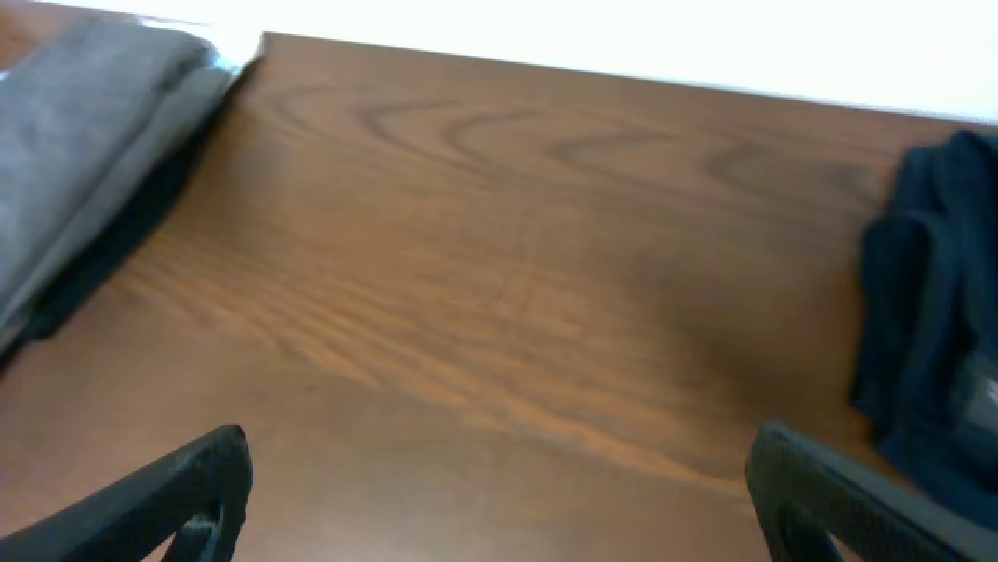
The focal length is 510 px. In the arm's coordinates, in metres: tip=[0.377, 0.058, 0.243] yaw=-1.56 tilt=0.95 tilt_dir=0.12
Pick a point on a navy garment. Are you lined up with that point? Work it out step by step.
Navy garment: at (927, 366)
Where the gripper would land, going straight down: (554, 534)
Error right in the picture ≈ 0.230 m
Error up in the picture ≈ 0.089 m
Picture right, in the arm's axes = (cos(yaw), sin(yaw)) = (cos(-1.56), sin(-1.56)) = (0.011, -1.000)
Picture up, in the arm's axes = (-sin(yaw), cos(yaw)) = (1.000, 0.011)
Move = error right × picture right + error up × picture up = 0.230 × (0.011, -1.000) + 0.089 × (1.000, 0.011) = (0.092, -0.229) m
New position = tip + move = (0.377, 0.058) + (0.092, -0.229) = (0.469, -0.171) m
Distance to move = √(0.092² + (-0.229)²) = 0.247 m
Lined up (within 0.02 m)? 0.247 ≥ 0.02, so no
